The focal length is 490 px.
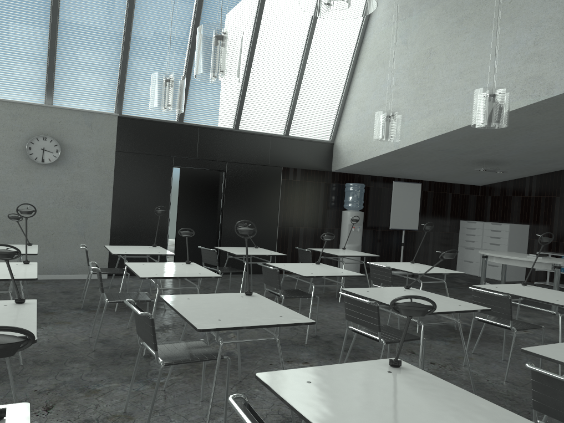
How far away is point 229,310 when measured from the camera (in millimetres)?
2990

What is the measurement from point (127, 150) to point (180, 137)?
0.89 m

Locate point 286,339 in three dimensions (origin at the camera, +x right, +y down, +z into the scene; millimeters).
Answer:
(49, 1247, 4810)

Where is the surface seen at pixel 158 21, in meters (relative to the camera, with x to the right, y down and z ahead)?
(-1.88, -2.90, 7.51)

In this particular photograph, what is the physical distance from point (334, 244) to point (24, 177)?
550 centimetres

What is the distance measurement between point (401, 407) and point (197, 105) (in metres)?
7.16

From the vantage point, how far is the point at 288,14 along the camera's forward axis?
8207mm

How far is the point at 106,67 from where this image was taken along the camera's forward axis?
7.41m

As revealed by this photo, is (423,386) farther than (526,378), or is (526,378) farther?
(526,378)

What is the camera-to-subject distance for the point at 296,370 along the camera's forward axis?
199 centimetres

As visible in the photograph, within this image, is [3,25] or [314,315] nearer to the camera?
[314,315]

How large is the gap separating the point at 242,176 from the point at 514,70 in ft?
15.1

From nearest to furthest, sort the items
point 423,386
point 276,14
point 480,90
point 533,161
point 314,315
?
point 423,386 → point 480,90 → point 314,315 → point 276,14 → point 533,161

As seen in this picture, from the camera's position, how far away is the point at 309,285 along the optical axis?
8.01m

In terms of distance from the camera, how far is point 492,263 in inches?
401

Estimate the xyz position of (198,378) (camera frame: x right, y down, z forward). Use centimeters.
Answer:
(-62, 123, 362)

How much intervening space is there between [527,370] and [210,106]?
19.9 feet

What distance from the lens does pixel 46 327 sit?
4691 millimetres

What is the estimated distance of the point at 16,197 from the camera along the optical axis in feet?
22.8

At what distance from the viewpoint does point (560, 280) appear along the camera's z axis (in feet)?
31.1

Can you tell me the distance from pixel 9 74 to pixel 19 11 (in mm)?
868

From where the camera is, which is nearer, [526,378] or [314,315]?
[526,378]

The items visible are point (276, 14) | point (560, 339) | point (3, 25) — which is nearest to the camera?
point (560, 339)
